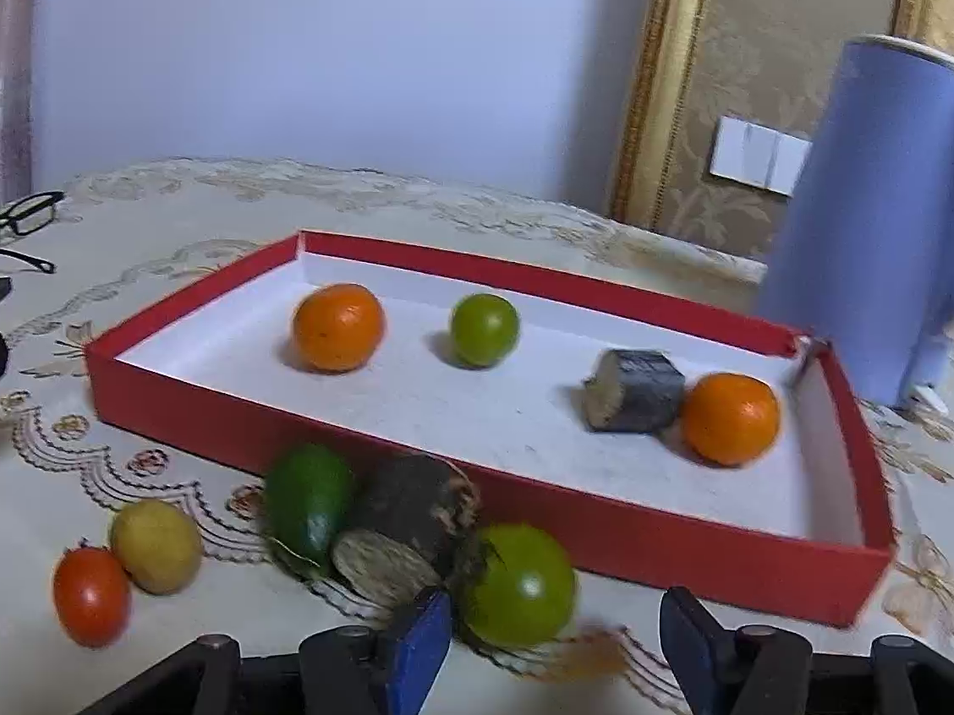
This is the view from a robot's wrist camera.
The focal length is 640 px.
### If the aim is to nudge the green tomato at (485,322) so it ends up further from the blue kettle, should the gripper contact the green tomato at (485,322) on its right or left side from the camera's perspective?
Right.

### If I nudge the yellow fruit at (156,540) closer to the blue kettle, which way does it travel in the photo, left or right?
Right.

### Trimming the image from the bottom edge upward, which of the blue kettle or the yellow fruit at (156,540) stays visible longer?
The blue kettle.

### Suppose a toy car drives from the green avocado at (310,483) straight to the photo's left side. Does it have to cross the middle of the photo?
No.

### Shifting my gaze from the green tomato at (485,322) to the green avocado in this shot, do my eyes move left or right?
Left.

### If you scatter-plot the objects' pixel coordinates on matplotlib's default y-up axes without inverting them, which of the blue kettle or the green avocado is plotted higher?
The green avocado.

